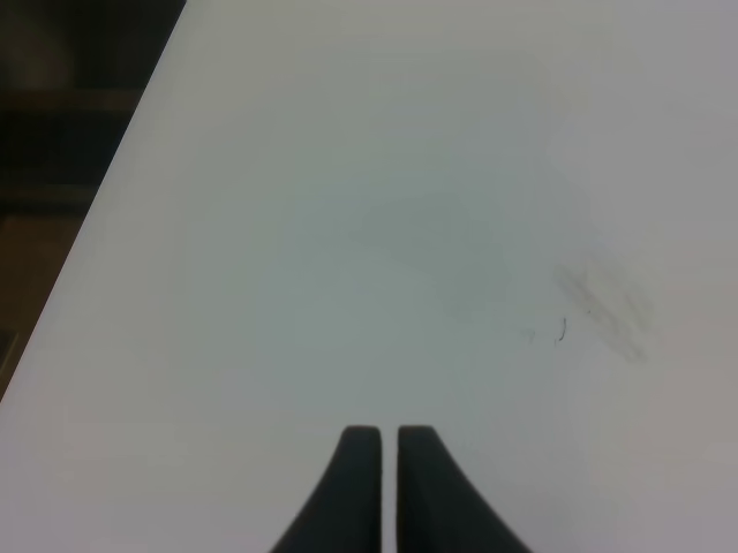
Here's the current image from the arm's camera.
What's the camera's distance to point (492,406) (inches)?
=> About 13.7 inches
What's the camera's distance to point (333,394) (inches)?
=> About 14.2 inches
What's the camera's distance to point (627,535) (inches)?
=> About 12.3 inches
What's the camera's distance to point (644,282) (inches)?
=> About 14.7 inches
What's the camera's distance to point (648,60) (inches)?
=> About 17.9 inches
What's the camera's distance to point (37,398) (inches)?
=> About 15.1 inches
